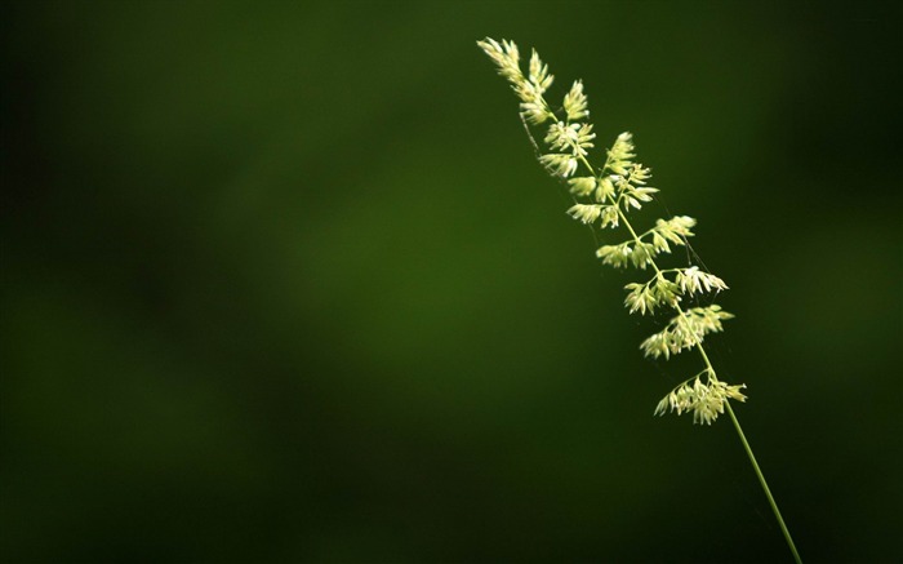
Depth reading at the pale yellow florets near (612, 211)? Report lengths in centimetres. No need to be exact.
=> 22
